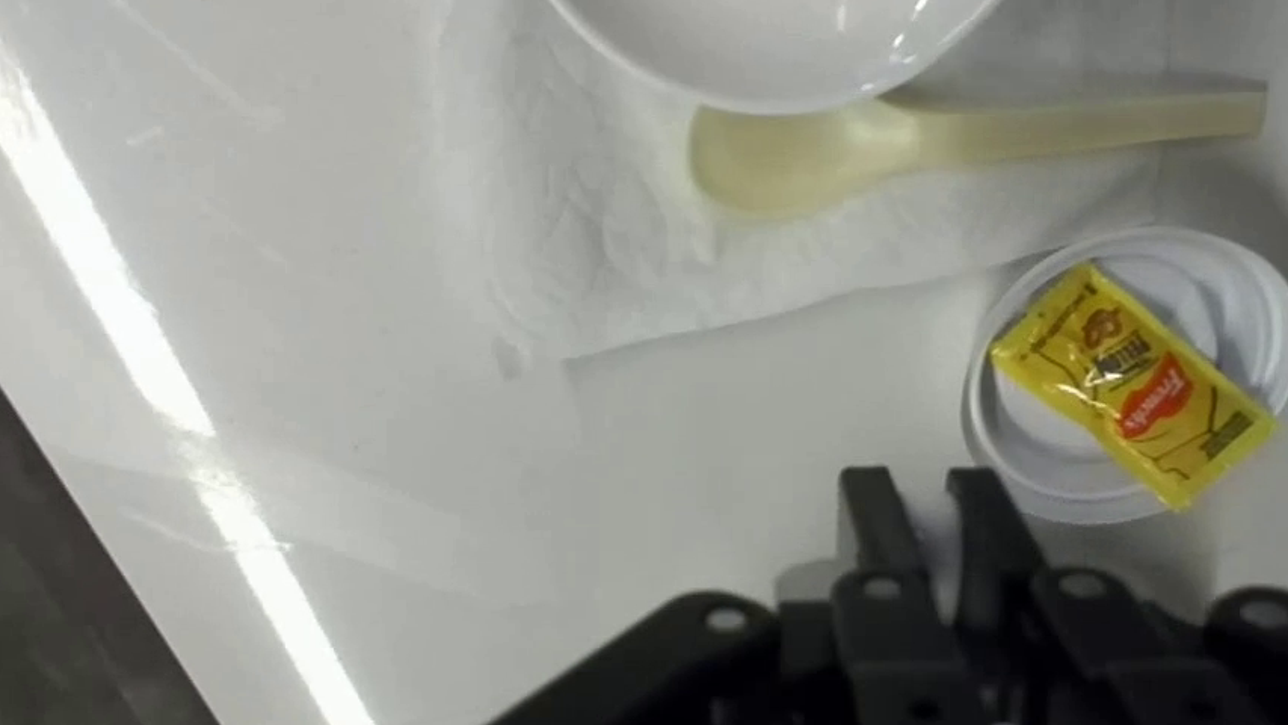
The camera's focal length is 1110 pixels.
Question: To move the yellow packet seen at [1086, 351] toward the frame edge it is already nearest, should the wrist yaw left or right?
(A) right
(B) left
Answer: (B)

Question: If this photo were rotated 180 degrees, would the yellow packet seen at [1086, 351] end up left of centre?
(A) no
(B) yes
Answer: (B)

